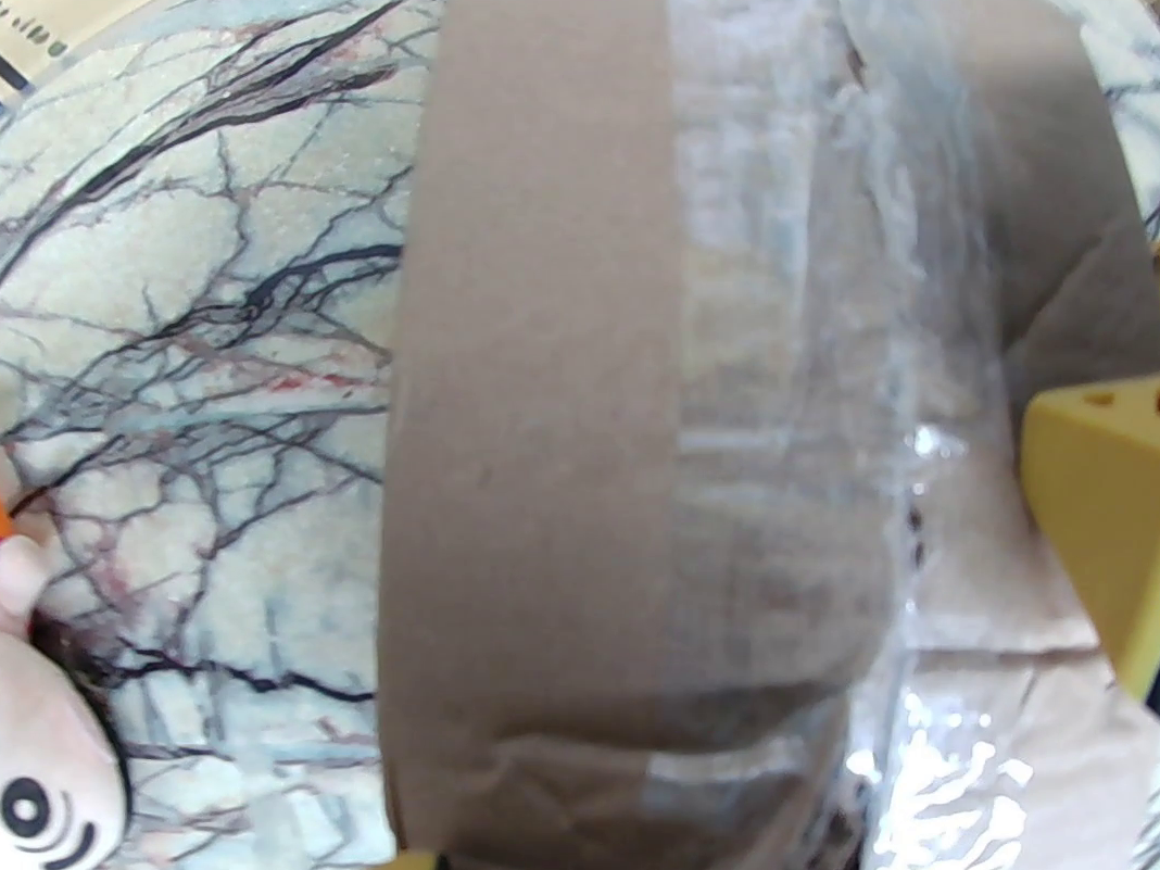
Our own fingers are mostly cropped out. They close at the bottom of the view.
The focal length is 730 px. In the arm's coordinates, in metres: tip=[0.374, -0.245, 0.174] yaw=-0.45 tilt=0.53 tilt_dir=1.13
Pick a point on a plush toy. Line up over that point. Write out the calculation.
Plush toy: pixel (27, 778)
Spot straight below the gripper: (527, 860)
Error right in the picture ≈ -0.166 m
Error up in the picture ≈ -0.031 m, ignoring height (the point only appears above the landing spot because of the viewpoint)
Picture right, in the arm's axes = (cos(yaw), sin(yaw)) = (cos(-0.45), sin(-0.45)) = (0.900, -0.435)
Picture up, in the arm's axes = (-sin(yaw), cos(yaw)) = (0.435, 0.900)
Move = error right × picture right + error up × picture up = -0.166 × (0.900, -0.435) + (-0.031) × (0.435, 0.900) = (-0.163, 0.044) m
Target = tip + move = (0.374, -0.245) + (-0.163, 0.044) = (0.211, -0.201) m
Length of the move = √((-0.163)² + 0.044²) = 0.169 m
Lined up to begin with (within 0.02 m)? 0.169 ≥ 0.02, so no
